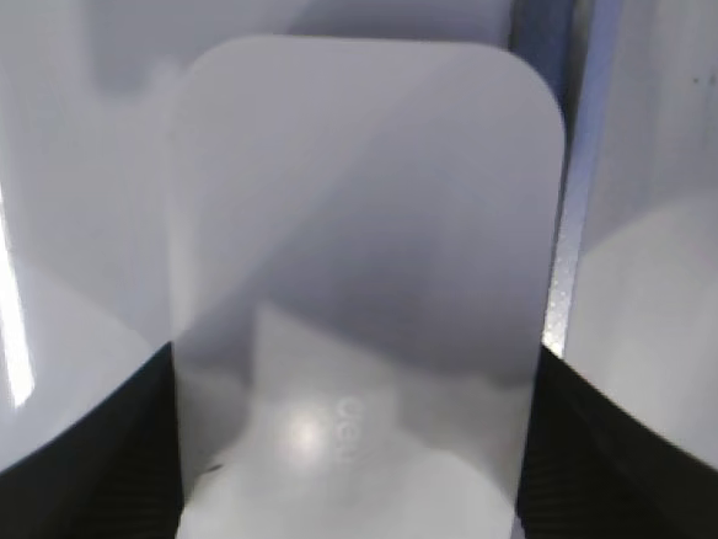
eraser pixel ... (354, 361)
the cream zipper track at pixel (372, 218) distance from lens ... Can't see any cream zipper track.
true distance the spot at (139, 186) to the spot at (273, 95) ... 2 inches.
proximity winner the spot at (432, 133) vs the spot at (182, 53) ... The spot at (432, 133).
